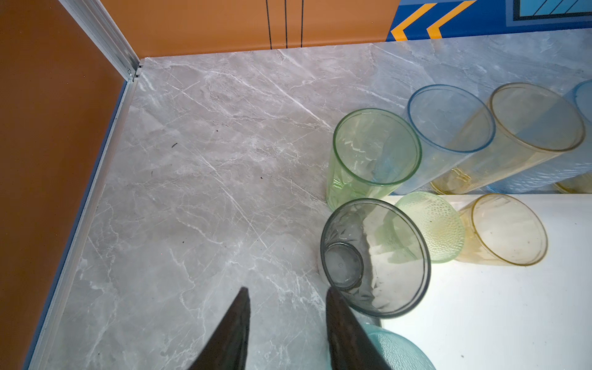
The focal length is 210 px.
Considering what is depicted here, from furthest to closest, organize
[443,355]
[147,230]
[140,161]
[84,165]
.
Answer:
[84,165] > [140,161] > [147,230] > [443,355]

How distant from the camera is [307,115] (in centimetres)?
39.4

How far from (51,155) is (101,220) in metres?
0.14

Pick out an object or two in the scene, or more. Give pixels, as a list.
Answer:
- smoky grey glass (375, 256)

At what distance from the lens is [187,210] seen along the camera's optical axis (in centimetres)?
32.6

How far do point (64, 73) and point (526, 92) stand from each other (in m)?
0.67

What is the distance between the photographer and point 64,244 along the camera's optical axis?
34.6 cm

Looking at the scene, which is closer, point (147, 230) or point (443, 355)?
point (443, 355)

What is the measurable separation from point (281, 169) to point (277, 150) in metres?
0.04

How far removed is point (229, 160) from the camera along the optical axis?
35.9cm

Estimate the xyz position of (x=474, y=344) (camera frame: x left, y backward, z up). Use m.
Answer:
(-0.221, -0.246, -0.181)

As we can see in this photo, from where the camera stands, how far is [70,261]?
34.4 cm

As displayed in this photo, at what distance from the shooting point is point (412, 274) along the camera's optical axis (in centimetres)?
17.0

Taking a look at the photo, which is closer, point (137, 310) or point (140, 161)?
point (137, 310)

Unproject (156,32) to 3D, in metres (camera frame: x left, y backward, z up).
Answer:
(0.290, -0.457, 0.307)

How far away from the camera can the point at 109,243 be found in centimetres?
30.9

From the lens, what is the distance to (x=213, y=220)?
0.32 metres

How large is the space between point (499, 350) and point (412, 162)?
0.24m
